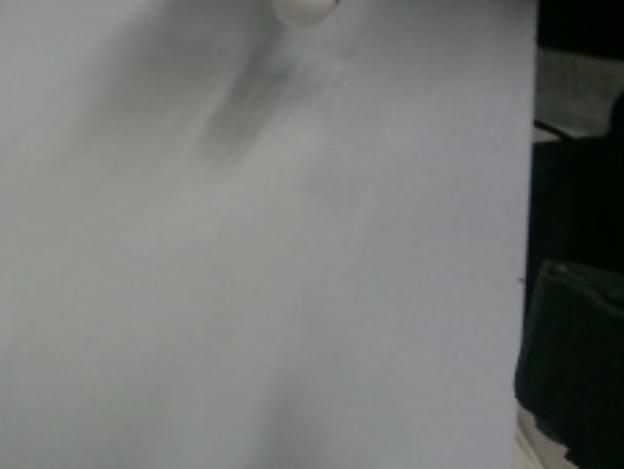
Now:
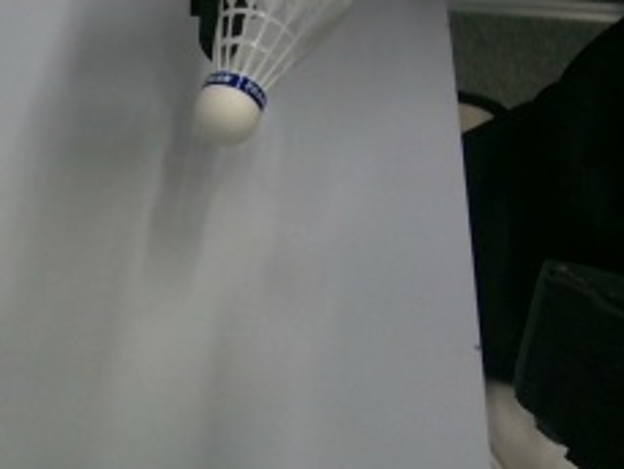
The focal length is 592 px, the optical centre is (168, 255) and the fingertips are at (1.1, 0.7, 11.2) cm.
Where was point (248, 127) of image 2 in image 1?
[323, 8]
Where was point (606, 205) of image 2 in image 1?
out of view
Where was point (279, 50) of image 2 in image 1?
out of view
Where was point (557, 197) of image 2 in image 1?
out of view
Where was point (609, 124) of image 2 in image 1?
out of view
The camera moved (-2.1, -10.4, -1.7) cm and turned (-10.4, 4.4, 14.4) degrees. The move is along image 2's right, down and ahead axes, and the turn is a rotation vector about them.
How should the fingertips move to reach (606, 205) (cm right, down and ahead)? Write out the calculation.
Same point in image 1: out of view, so can't triangulate
Depth: about 25.7 cm
Right of the camera: about 19.2 cm
Down from the camera: about -2.2 cm
Offset = (right, down, depth) - fingertips = (19.2, -2.2, 25.7) - (1.1, 0.7, 11.2) = (18.1, -2.9, 14.5) cm
Is that point where the fingertips would close? no
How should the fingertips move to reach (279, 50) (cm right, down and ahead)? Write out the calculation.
Same point in image 1: out of view, so can't triangulate
Depth: about 23.3 cm
Right of the camera = (x - centre x) * depth / focal length = (279 - 168) * 23.3 / 592 = 4.4 cm
Down from the camera = (y - centre y) * depth / focal length = (50 - 255) * 23.3 / 592 = -8.1 cm
Offset = (right, down, depth) - fingertips = (4.4, -8.1, 23.3) - (1.1, 0.7, 11.2) = (3.3, -8.8, 12.1) cm
Is that point where the fingertips would close? no
